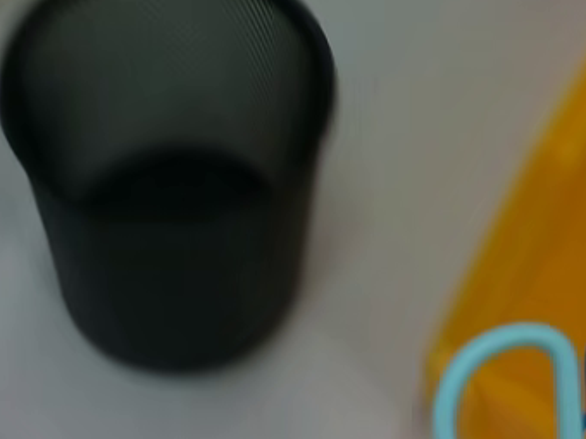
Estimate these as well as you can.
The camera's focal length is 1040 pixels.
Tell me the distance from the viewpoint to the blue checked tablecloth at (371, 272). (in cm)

The camera can't see the blue checked tablecloth from here.

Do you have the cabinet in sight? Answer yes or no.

No

Give the pixel coordinates of the pen holder.

(173, 142)

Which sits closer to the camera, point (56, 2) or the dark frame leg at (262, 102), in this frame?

I can't answer that: there isn't a dark frame leg in the photo.

